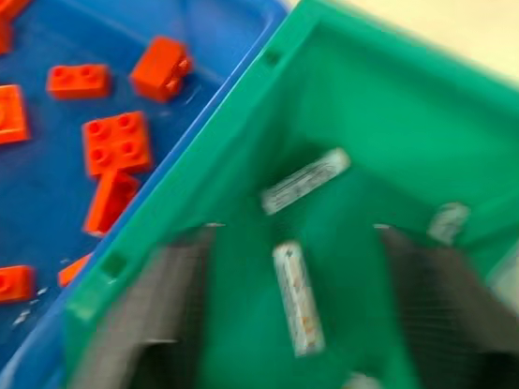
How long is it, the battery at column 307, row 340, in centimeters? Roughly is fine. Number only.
5
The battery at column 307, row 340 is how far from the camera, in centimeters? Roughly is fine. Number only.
17
